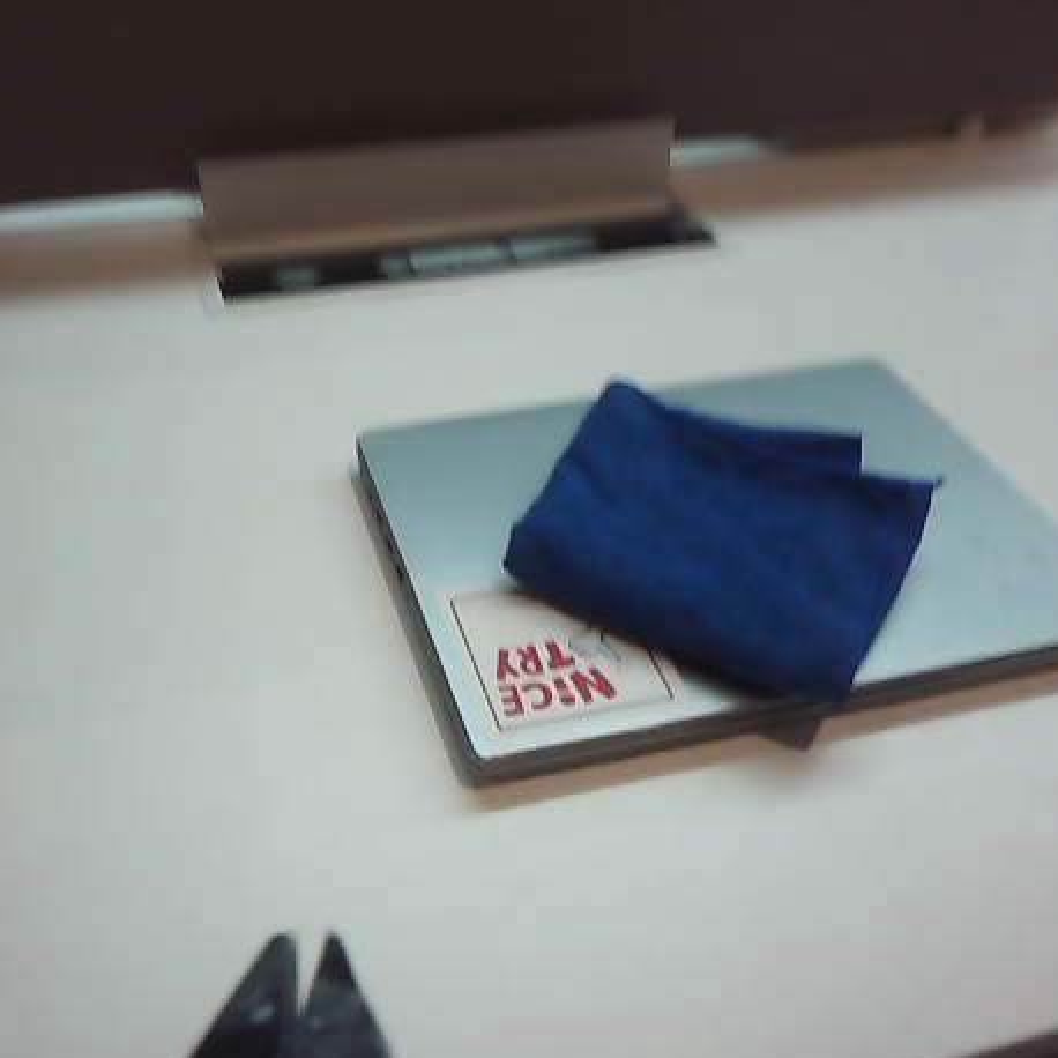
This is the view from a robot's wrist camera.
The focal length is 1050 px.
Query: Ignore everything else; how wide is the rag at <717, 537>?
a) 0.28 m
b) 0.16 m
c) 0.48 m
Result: b
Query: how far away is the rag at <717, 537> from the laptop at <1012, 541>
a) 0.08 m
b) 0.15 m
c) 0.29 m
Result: b
